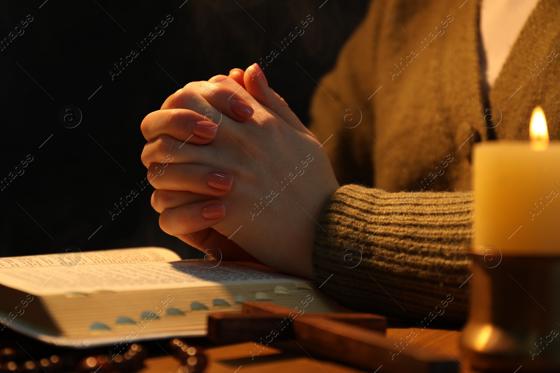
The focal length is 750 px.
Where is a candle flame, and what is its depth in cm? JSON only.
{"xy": [539, 129], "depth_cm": 35.4}
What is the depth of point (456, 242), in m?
0.457
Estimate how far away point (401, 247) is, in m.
0.473
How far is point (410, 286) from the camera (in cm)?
46.7
